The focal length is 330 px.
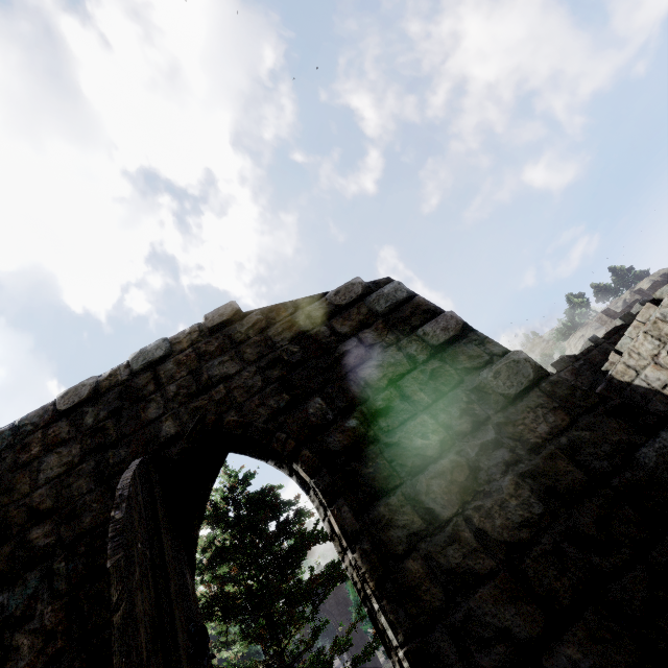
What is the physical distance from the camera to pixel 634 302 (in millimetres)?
35344

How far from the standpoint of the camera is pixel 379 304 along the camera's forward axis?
4766 millimetres

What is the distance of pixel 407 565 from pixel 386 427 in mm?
1246

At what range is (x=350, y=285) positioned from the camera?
202 inches

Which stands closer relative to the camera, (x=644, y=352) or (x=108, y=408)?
(x=108, y=408)

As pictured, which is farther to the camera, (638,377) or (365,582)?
(638,377)

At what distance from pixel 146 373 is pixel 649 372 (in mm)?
10695

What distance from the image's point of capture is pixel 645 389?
8.25 meters

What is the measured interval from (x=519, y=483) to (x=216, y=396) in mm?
3565

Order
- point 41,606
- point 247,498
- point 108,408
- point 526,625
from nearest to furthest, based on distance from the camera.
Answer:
1. point 526,625
2. point 41,606
3. point 108,408
4. point 247,498

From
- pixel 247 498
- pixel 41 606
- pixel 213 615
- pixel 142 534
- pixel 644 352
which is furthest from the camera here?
pixel 247 498

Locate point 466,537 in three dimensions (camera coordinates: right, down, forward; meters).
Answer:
(1.14, 1.76, 2.89)

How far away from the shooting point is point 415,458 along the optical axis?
338 cm

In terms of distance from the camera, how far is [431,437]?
348cm

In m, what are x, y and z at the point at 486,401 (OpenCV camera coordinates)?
(1.65, 0.72, 3.60)

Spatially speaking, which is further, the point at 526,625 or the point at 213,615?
the point at 213,615

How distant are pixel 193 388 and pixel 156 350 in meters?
1.13

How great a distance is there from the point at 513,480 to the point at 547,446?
50 centimetres

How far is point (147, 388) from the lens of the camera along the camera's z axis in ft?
15.6

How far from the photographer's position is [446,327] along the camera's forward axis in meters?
4.26

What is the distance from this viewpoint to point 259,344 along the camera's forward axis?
483cm

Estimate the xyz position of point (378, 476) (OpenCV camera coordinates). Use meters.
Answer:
(0.45, 1.43, 3.36)

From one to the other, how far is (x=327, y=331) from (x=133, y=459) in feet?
9.53
